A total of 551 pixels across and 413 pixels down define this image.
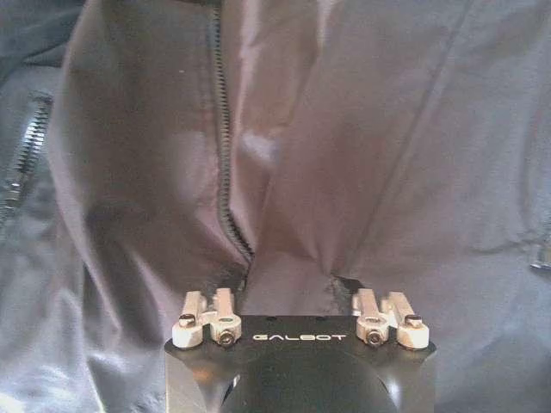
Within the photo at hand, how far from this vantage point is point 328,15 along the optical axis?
0.197 m

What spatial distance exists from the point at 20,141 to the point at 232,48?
14.0 cm

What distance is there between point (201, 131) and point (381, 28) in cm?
12.3

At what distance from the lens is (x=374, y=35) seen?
19.7cm

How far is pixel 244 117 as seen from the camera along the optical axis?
20.3cm

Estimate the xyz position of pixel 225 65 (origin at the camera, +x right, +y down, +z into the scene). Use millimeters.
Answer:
(-27, -86, 201)

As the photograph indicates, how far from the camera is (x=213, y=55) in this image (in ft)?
0.658

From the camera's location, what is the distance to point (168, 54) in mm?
198

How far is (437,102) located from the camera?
0.202 metres

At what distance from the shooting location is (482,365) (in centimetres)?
22.1

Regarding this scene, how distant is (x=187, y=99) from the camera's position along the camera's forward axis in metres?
0.202

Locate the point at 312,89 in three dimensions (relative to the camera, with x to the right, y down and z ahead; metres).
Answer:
(0.025, -0.072, 0.202)

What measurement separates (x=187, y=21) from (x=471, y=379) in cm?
29.0

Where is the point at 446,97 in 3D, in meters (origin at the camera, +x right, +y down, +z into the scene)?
(0.105, -0.067, 0.201)

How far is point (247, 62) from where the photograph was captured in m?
0.201
